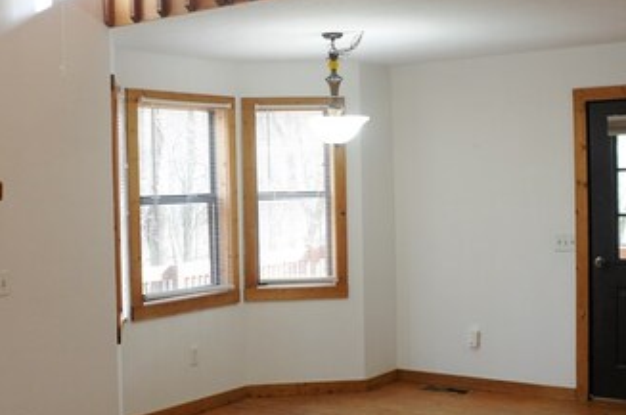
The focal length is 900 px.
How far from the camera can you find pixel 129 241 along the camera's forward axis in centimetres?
535

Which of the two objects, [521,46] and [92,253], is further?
[521,46]

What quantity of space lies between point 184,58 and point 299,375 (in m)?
2.34

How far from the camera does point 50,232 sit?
4203 millimetres

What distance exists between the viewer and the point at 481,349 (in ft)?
21.4

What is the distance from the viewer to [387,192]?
671 cm

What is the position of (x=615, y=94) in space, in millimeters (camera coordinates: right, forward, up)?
(1907, 5957, 721)

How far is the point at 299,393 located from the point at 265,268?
90cm

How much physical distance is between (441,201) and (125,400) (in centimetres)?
270

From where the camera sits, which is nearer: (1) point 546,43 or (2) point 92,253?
(2) point 92,253

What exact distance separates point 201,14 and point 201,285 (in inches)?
87.8

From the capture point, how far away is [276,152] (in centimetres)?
631

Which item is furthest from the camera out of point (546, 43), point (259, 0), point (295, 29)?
point (546, 43)

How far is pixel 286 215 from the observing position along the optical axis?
6.35 m

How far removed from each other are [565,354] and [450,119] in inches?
70.0

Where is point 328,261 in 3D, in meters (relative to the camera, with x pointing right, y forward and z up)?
(0.10, 6.46, -0.38)

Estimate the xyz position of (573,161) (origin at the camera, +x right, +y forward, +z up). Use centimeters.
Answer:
(169, 612, 30)

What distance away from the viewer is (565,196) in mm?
6164

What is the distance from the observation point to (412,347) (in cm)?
680

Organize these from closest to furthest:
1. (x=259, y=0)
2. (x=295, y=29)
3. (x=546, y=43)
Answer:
(x=259, y=0) < (x=295, y=29) < (x=546, y=43)

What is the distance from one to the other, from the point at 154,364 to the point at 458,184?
253cm

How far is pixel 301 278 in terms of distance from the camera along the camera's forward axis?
6399mm
